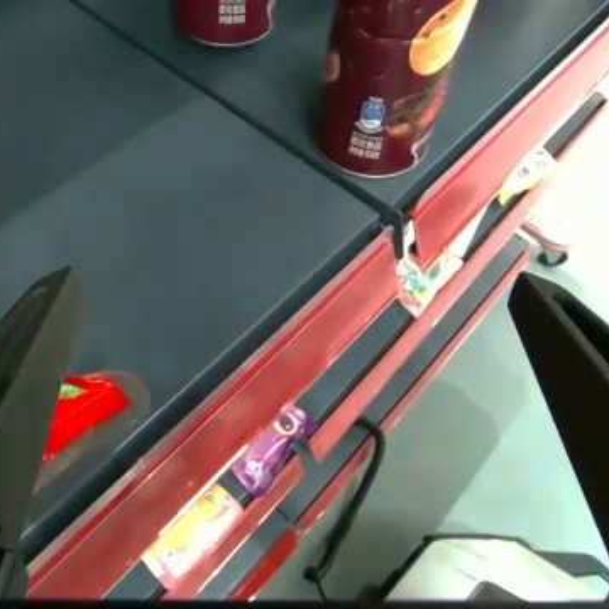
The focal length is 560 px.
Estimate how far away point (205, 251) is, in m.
0.28
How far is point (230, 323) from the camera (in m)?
0.26
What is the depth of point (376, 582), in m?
1.04
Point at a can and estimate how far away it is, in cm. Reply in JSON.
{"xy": [396, 36], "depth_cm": 25.3}
